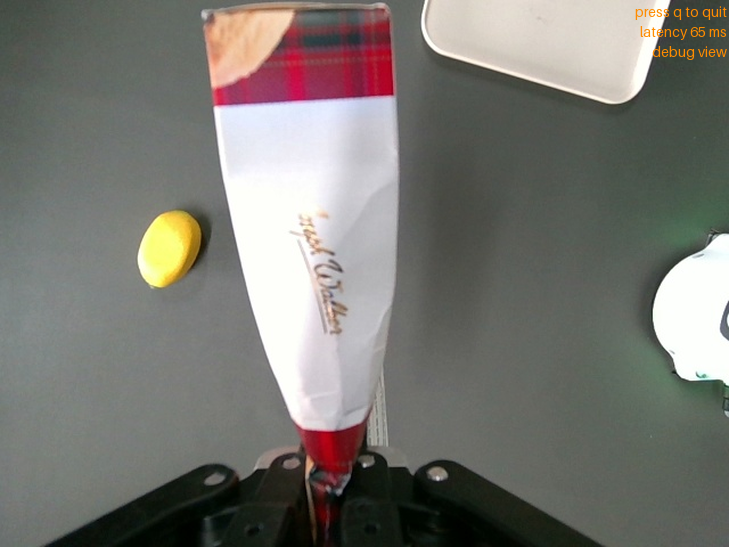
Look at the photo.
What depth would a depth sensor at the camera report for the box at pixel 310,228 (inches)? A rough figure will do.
4 inches
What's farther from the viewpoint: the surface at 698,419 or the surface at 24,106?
the surface at 698,419
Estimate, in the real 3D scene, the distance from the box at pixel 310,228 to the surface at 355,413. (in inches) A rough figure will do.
2 inches
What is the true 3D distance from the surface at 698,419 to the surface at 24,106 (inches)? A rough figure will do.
34 inches
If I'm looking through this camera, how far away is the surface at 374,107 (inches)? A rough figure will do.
4 inches
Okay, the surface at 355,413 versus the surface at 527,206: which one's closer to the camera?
the surface at 355,413
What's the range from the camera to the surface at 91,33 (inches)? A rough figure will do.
17 inches
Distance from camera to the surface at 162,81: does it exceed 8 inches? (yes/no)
yes
